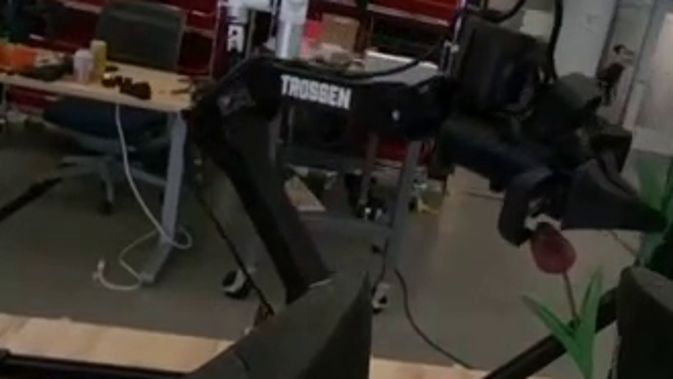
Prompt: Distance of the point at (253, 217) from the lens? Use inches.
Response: Roughly 29.3 inches

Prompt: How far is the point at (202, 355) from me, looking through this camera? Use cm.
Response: Roughly 85.8 centimeters

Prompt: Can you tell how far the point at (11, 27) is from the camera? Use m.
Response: Roughly 3.245 meters

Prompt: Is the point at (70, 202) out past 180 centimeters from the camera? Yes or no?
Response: Yes

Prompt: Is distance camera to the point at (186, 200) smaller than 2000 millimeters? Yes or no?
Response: No

